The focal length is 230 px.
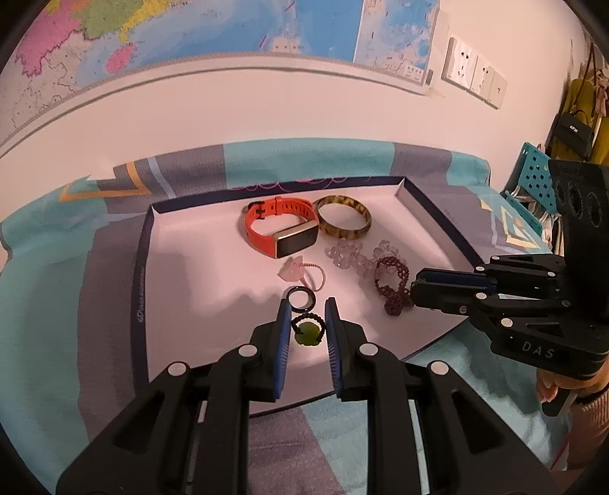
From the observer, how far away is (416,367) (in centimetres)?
7.1

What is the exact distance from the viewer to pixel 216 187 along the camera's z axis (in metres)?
0.27

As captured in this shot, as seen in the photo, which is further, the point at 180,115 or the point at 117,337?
the point at 180,115

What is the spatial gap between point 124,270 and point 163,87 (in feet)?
0.64

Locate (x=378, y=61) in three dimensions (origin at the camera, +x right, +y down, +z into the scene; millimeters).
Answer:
(98, -249, 233)

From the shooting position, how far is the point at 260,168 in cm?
27.4

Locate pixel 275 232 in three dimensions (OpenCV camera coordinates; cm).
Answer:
(-2.9, -1.3, 22.0)

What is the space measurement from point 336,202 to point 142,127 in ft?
0.82

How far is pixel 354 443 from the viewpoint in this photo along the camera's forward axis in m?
0.11

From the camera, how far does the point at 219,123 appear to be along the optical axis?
0.23 metres

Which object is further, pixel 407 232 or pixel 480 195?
pixel 480 195

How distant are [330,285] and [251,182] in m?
0.17

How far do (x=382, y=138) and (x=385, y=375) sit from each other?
35.4cm

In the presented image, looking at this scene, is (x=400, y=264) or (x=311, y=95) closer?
(x=400, y=264)

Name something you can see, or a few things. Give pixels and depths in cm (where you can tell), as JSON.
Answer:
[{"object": "blue perforated crate", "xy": [532, 179]}, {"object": "white tray", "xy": [189, 285], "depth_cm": 16.7}, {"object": "green stone", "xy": [306, 333], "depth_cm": 12.6}]

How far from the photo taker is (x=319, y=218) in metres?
0.23

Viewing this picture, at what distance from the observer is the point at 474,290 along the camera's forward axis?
0.375 feet

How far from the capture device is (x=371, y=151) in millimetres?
319
